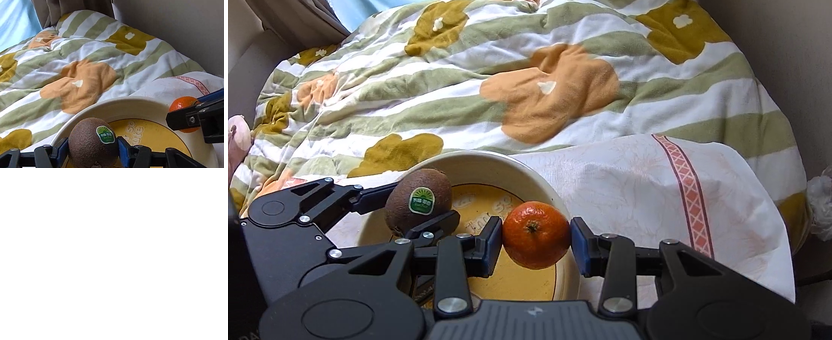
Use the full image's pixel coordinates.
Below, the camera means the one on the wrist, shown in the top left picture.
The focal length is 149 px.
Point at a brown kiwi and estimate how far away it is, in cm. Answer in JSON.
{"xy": [92, 145], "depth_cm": 12.1}
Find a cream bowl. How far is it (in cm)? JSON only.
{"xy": [115, 106], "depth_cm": 19.1}
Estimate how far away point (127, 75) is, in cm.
52.1
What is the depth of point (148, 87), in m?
0.262
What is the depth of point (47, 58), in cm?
60.6
